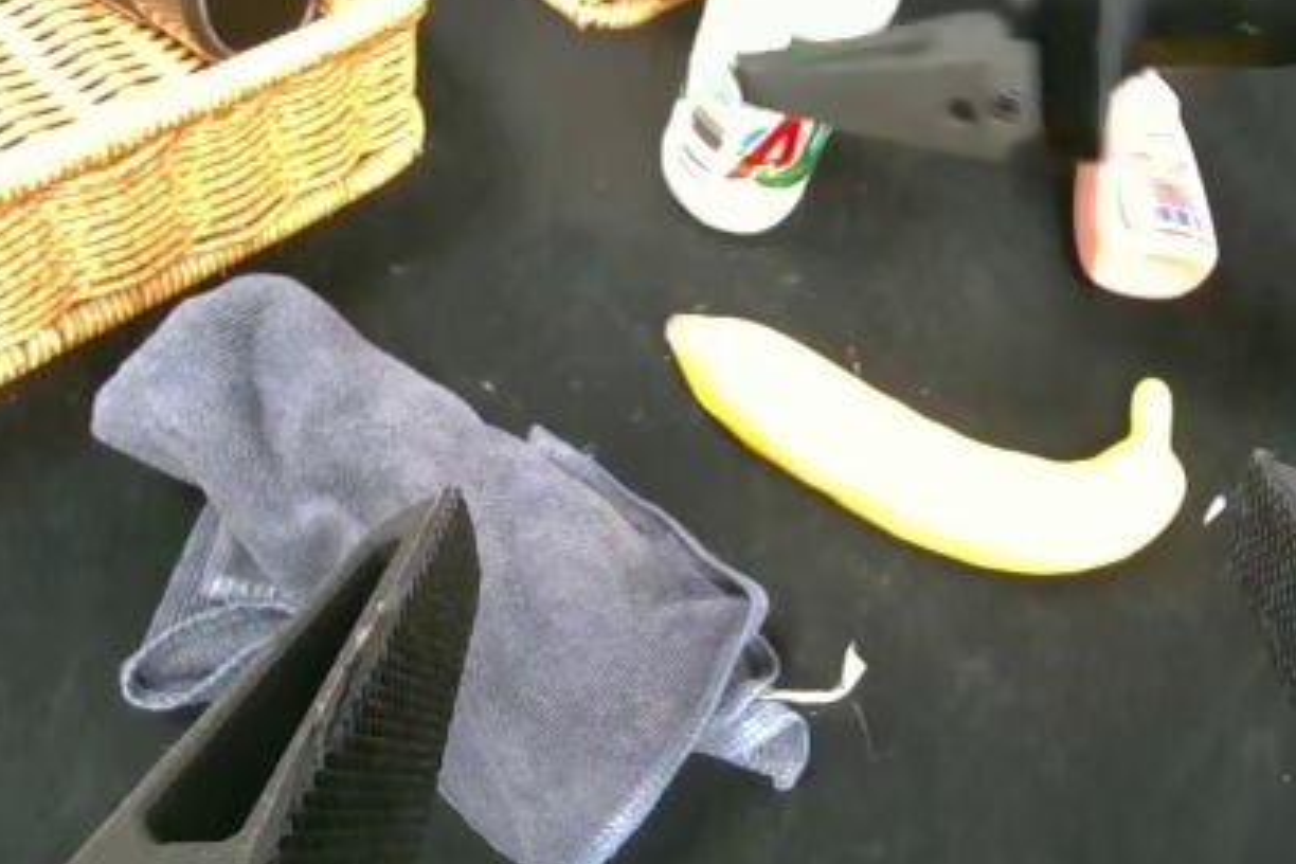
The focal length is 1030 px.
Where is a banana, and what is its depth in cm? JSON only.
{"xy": [1014, 513], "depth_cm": 31.5}
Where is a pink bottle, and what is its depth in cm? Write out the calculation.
Position in the image: (1141, 198)
Endpoints: (1074, 206), (1200, 175)
Span in the image = sqrt((1200 - 1074)^2 + (206 - 175)^2) = 130 px
Real span: about 5.2 cm
Distance from the camera = focal length * real span / span in the image = 1030 * 5.2 / 130 = 41.2 cm
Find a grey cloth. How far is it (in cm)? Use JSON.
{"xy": [258, 401], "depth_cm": 24.9}
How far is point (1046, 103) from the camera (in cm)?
25.1
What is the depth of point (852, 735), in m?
0.302
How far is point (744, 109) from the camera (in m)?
0.306
